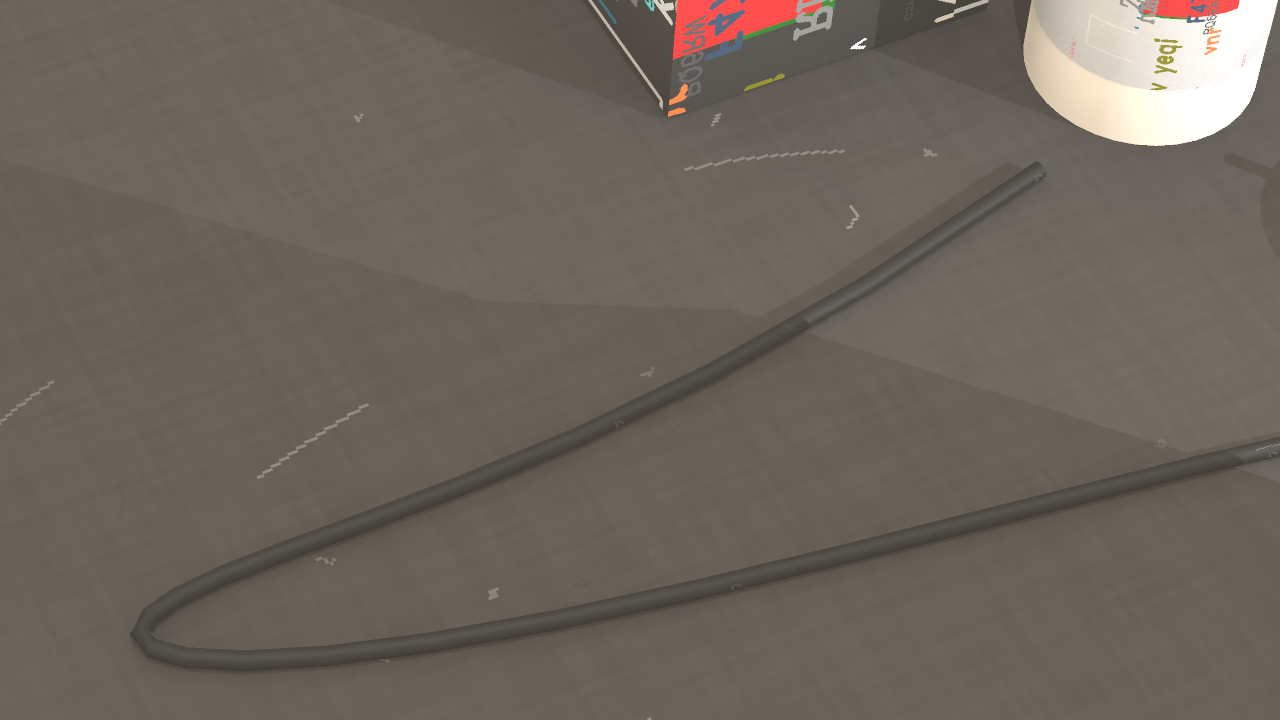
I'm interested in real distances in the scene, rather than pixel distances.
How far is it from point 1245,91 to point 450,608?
192 mm

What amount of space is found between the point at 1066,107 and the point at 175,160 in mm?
169

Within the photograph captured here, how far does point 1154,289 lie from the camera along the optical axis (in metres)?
0.69

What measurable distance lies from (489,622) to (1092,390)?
0.12m

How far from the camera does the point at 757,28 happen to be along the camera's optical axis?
2.319 feet

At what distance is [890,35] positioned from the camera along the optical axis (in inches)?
28.67

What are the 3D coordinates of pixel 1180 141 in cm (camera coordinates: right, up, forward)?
(10.3, 4.2, 71.6)

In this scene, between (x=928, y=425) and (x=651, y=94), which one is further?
(x=651, y=94)

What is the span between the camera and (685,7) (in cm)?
69.2

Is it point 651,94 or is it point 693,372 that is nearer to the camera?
point 693,372

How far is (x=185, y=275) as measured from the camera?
68.3 centimetres

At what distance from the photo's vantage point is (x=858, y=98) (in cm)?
72.0

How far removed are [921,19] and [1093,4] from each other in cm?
4.5

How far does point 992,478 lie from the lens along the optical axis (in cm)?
66.2

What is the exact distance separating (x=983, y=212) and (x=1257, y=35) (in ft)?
0.20

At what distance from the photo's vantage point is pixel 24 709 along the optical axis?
0.62 meters

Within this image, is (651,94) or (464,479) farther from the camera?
(651,94)

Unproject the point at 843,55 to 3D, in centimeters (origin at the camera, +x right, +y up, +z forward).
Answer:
(3.9, 5.9, 72.6)

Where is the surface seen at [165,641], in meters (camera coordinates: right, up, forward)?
(-0.079, -0.047, 0.626)

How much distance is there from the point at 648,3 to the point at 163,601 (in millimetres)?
152

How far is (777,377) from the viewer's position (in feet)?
2.21
